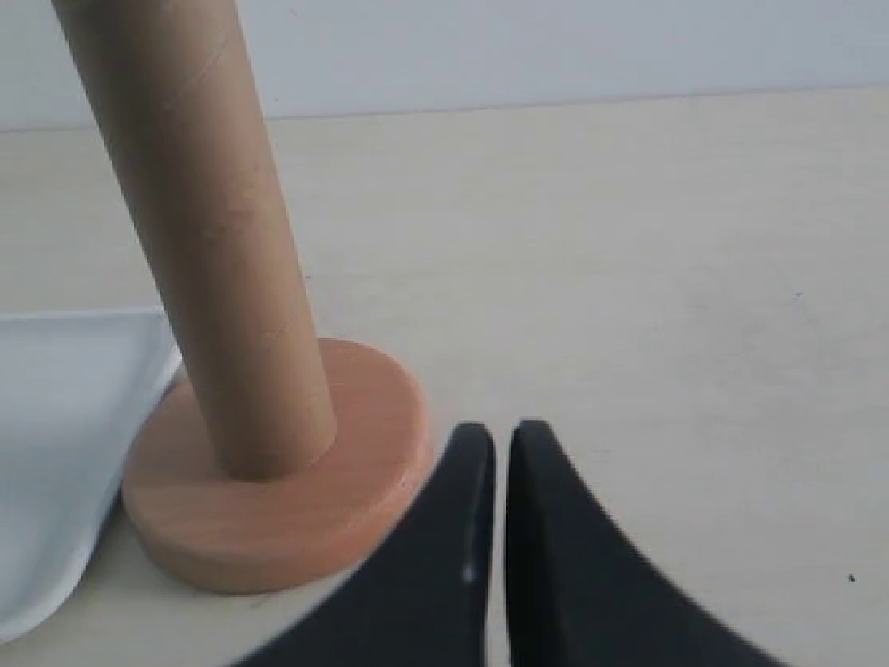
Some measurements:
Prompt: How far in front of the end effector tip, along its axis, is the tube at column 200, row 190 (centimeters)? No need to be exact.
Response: About 13cm.

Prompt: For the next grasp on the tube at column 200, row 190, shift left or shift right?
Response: Pretty sure it's left.

